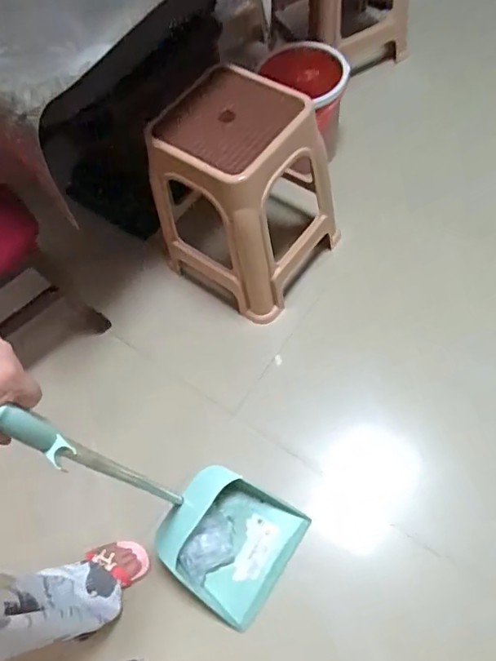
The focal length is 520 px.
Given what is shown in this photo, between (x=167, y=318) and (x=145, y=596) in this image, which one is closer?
(x=145, y=596)

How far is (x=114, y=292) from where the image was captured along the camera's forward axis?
1433mm

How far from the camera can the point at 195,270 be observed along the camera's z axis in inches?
55.21

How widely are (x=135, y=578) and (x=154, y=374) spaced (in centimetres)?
53.8

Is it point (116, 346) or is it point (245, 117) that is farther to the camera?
point (116, 346)

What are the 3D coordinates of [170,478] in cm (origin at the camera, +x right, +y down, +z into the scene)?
(-21.3, 41.0, 144.7)

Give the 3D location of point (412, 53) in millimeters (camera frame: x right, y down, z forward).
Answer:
(519, -875, 1651)

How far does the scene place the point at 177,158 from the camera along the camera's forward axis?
1.086 metres

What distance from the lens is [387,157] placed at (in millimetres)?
1615

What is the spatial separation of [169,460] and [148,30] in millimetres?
1050

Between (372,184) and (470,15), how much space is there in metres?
0.586

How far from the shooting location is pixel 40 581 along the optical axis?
1.023m

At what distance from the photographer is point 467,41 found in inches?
62.32

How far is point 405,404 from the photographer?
1404 mm

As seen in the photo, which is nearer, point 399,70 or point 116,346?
point 116,346

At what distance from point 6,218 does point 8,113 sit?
50.0 centimetres

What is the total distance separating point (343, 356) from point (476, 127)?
2.433 ft

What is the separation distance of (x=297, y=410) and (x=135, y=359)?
47.7 centimetres

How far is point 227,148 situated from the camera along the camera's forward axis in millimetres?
1066

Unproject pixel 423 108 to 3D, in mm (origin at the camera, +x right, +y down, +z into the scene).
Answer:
(544, -686, 1619)

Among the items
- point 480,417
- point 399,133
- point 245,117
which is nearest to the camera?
point 245,117

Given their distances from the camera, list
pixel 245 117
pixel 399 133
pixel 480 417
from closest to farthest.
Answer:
pixel 245 117 → pixel 480 417 → pixel 399 133

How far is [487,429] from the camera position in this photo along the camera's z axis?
131.6cm
